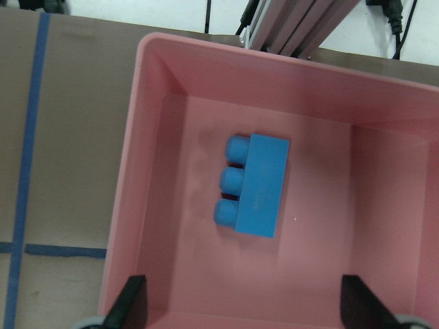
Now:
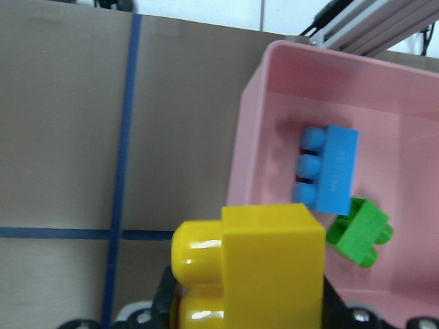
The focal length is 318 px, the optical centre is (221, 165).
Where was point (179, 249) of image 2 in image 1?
moved
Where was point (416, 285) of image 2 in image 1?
out of view
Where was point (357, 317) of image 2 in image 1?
on the gripper
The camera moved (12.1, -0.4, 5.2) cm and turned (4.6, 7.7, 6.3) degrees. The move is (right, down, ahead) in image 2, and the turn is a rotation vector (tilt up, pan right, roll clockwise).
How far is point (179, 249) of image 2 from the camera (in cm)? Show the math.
Match in image 1: it moved, so can't triangulate
Depth by eye ≈ 13.5 cm
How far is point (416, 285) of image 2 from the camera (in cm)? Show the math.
Match in image 1: out of view, so can't triangulate
Depth by eye ≈ 39.6 cm
